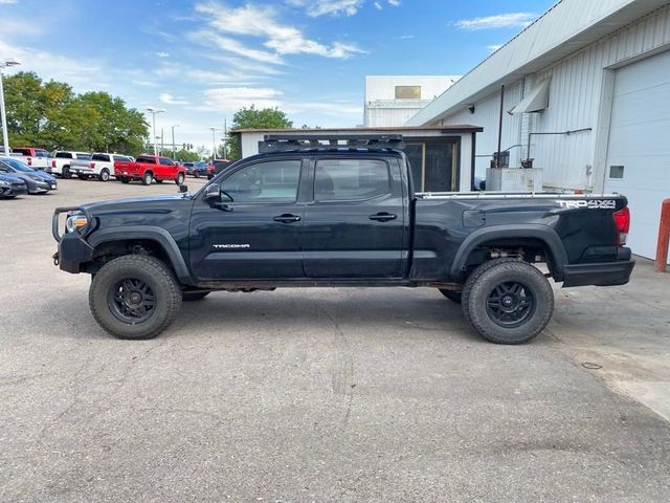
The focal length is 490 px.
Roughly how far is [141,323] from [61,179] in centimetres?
3453

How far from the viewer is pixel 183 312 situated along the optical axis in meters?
6.01

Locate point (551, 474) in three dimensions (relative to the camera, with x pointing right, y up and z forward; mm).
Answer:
(1231, -1267, 2766)

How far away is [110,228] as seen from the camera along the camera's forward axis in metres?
4.84

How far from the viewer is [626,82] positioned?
9430mm

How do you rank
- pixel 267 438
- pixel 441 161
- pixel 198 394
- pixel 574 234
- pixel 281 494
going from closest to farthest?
pixel 281 494, pixel 267 438, pixel 198 394, pixel 574 234, pixel 441 161

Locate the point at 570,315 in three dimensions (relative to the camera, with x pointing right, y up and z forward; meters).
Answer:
(2.84, -0.78, 5.86)

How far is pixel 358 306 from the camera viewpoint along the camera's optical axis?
625 centimetres

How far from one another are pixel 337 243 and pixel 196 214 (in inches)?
57.0

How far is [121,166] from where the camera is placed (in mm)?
32781

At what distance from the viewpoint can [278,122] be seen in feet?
210

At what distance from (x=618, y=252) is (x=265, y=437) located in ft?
12.6

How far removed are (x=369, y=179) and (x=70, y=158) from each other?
36.1 metres

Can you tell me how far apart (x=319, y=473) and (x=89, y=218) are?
3531mm

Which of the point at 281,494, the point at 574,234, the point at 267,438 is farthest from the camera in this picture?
the point at 574,234

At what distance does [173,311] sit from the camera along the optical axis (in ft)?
16.2

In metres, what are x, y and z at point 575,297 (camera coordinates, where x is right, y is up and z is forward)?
(3.33, -0.63, 6.73)

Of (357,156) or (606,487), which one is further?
(357,156)

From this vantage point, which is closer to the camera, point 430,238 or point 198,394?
point 198,394

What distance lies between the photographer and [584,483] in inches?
105

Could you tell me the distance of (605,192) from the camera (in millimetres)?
10320

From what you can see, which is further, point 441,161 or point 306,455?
point 441,161

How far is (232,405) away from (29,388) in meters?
1.69
